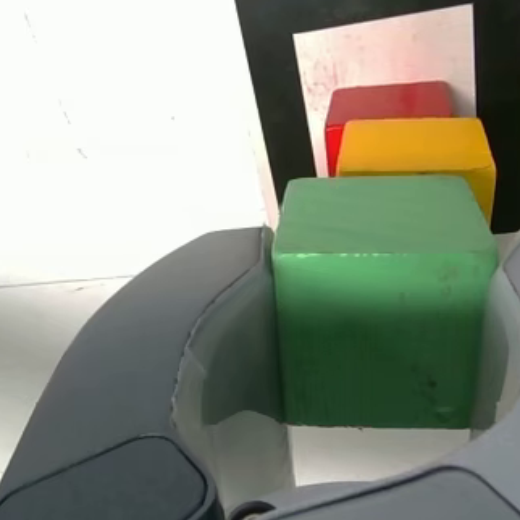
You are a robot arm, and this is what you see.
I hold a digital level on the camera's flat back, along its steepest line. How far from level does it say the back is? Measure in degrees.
~33 degrees
